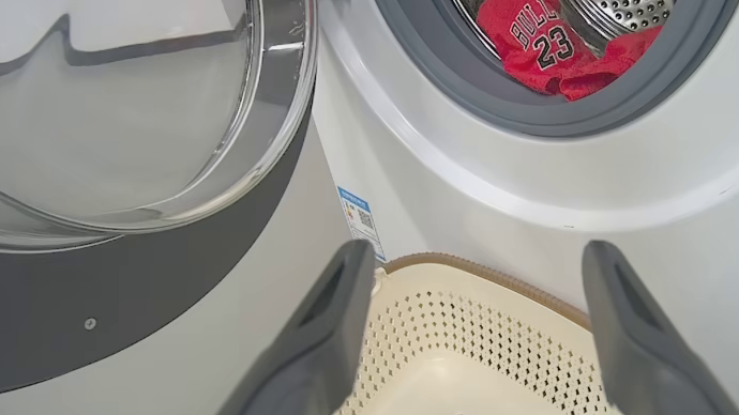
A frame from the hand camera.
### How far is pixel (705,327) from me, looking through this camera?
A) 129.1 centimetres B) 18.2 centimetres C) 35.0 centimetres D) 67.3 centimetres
C

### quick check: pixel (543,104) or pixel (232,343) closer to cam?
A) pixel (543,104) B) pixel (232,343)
A

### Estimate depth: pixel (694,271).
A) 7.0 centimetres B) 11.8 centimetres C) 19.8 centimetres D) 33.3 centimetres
D

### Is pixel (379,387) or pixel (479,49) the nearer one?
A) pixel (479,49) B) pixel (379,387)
A

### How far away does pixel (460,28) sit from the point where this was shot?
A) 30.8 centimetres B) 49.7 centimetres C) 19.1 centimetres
B

